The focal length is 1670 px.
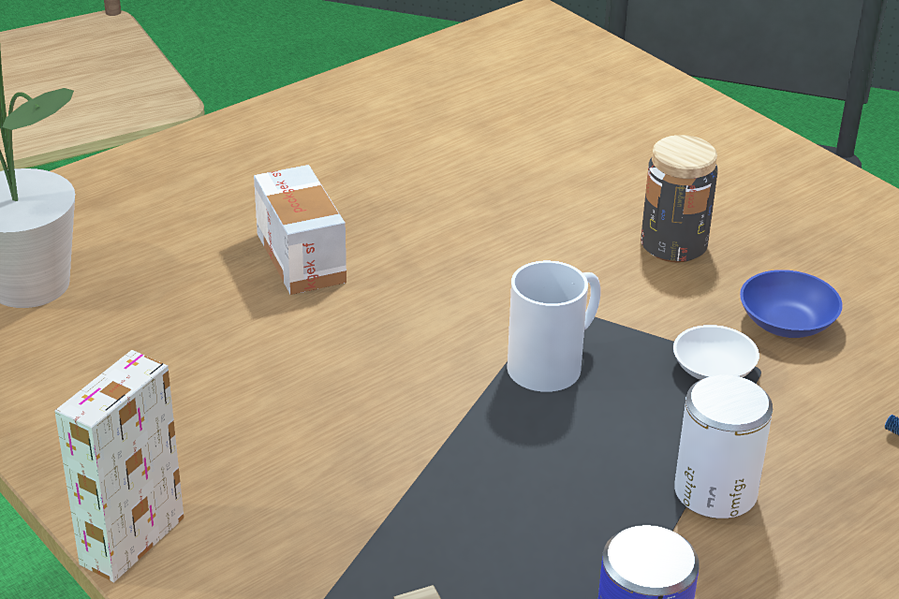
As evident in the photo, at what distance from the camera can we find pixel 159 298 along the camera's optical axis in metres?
1.719

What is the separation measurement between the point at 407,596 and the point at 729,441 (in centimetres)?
30.3

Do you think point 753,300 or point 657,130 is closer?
point 753,300

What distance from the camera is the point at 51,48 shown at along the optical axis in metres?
2.864

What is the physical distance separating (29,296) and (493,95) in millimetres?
660

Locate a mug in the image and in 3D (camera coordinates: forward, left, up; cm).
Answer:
(549, 327), at (155.9, -9.3, -2.6)

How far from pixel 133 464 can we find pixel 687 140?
710 millimetres

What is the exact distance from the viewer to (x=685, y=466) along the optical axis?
145.4cm

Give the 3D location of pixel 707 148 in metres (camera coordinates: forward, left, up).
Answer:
(1.744, -0.270, 0.158)

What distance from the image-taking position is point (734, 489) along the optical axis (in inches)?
56.84

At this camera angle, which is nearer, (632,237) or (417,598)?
(417,598)

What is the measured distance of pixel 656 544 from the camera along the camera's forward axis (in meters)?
1.288

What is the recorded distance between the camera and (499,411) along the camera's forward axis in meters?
1.581

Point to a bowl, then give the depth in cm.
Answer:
(790, 302), 172.5 cm

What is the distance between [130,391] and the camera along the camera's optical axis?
1.329m

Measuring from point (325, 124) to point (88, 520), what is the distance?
762mm

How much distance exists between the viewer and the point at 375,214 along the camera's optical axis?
1.851m

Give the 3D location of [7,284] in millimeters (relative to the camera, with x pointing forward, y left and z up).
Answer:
(1677, 444, 16)

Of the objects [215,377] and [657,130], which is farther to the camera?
[657,130]
